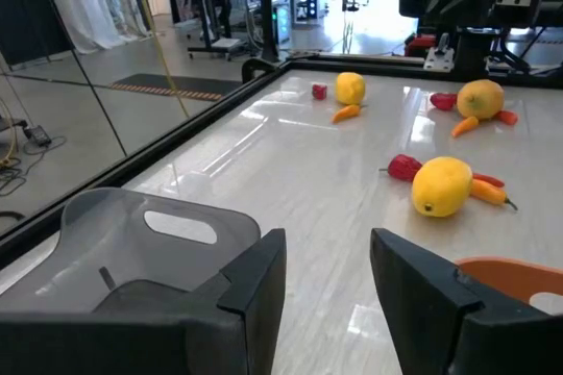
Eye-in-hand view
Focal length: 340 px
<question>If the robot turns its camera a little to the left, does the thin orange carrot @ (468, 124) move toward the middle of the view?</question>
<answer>no</answer>
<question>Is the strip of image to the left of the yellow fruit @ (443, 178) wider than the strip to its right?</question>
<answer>yes</answer>
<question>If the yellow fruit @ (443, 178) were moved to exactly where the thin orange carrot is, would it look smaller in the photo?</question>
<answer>yes</answer>
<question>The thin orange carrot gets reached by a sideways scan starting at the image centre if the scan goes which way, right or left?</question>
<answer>right</answer>
